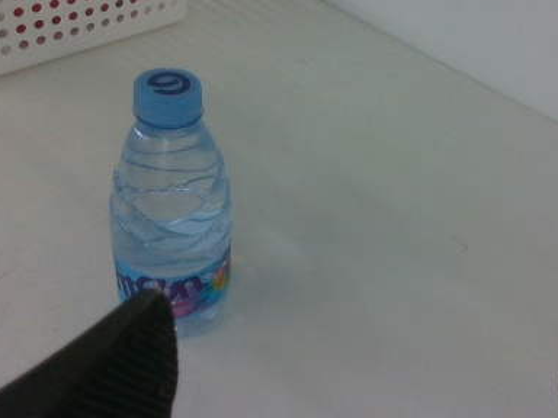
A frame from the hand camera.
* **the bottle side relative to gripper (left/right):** left
